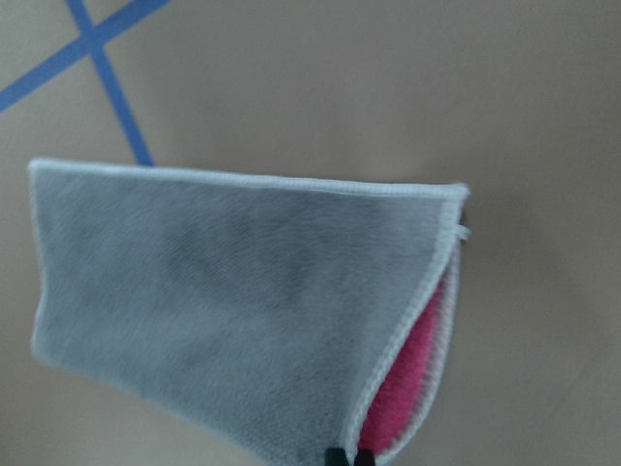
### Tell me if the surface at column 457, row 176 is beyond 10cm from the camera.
yep

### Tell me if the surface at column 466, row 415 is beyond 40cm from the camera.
nope

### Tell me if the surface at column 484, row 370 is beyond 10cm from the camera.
yep

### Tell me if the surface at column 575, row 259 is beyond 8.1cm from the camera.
yep

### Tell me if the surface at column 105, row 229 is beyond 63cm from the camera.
nope

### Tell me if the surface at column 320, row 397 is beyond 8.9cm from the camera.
yep

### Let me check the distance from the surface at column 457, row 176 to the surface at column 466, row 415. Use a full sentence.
Taking depth into account, the surface at column 457, row 176 and the surface at column 466, row 415 are 11.8cm apart.

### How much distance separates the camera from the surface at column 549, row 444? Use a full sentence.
The camera is separated from the surface at column 549, row 444 by 21.2cm.

